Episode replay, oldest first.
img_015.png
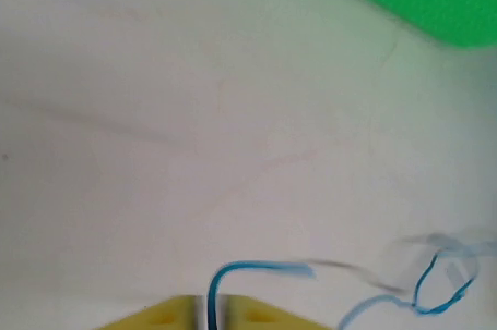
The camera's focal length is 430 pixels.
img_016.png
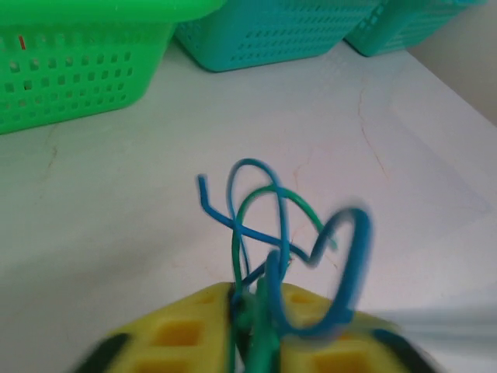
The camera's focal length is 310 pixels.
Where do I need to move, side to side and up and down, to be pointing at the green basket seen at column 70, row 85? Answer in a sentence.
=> 9.4cm to the left and 5.1cm up should do it.
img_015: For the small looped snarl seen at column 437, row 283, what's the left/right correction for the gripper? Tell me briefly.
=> Best guess: 14.2cm to the right.
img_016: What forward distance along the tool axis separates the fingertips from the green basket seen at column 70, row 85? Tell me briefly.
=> 9.4cm from the fingertips.
